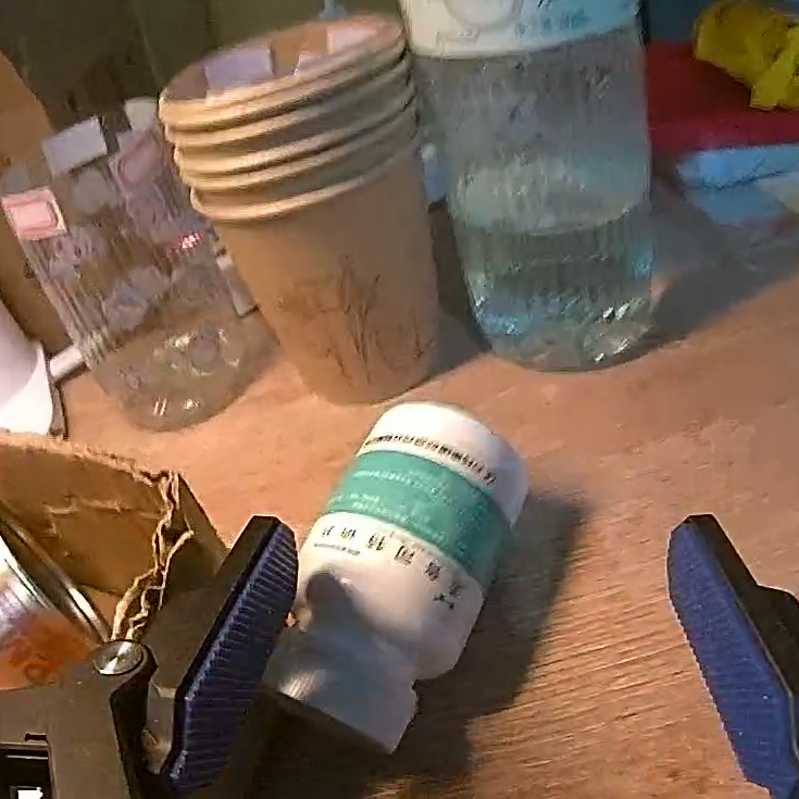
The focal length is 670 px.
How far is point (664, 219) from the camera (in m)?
0.274
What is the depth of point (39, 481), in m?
0.135
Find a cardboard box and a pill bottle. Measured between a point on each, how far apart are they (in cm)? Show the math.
Cardboard box: at (77, 501), depth ≈ 13.5 cm
Pill bottle: at (397, 560), depth ≈ 12.8 cm
Gap across the image ≈ 7.9 cm
Depth gap = 13.5 - 12.8 = 0.7 cm
Straight-line distance = √(gap across the image² + depth gap²) = √(7.9² + 0.7²) = 7.9 cm
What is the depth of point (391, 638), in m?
0.121
